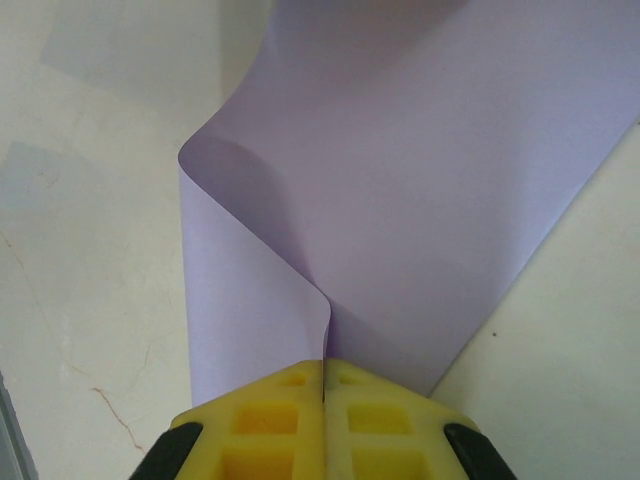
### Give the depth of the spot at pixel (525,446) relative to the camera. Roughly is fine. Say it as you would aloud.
seven centimetres

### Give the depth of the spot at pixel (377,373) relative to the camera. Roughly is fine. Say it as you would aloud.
nine centimetres

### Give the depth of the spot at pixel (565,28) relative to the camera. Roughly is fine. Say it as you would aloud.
eight centimetres

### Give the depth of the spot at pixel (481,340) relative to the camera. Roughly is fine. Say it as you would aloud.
eight centimetres

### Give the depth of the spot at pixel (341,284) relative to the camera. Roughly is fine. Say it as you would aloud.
ten centimetres

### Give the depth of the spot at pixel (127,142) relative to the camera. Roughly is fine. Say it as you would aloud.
sixteen centimetres

